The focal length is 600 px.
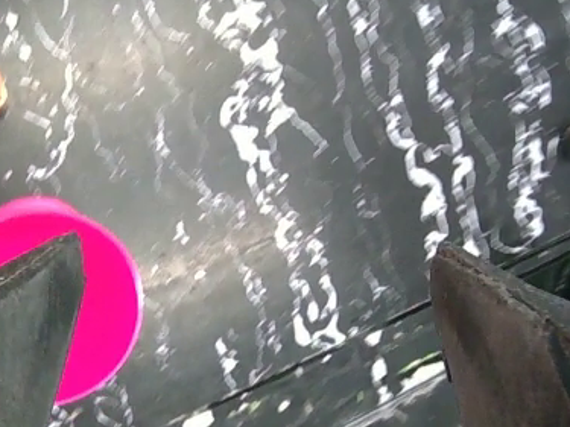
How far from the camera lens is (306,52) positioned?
0.47 metres

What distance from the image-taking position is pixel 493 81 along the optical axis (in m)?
0.55

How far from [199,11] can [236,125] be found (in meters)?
0.09

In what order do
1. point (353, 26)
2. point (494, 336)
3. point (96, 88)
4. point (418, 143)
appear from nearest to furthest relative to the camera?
point (494, 336)
point (96, 88)
point (353, 26)
point (418, 143)

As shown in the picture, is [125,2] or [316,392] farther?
[316,392]

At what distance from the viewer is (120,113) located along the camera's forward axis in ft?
1.35

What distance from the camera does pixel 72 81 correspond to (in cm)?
39.7

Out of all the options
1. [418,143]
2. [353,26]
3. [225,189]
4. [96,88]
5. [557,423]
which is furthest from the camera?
[418,143]

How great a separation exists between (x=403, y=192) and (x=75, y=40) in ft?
0.95

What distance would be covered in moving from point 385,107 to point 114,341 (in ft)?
1.05

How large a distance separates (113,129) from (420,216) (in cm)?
26.9

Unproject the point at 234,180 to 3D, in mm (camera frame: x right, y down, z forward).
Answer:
(-38, -26, 450)

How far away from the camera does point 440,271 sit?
0.14m

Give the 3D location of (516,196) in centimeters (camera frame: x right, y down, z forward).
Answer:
(21.6, -1.6, 56.6)

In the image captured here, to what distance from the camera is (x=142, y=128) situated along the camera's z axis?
0.42m

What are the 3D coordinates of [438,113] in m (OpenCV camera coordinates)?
(0.134, -0.088, 0.522)

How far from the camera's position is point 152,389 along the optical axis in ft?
1.43

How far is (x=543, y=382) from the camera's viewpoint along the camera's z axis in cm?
9.2

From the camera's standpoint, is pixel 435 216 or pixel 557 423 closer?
pixel 557 423

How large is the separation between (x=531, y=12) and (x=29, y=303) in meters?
0.56

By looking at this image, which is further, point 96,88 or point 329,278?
point 329,278

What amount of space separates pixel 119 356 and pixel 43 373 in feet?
0.47

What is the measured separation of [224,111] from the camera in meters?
0.44
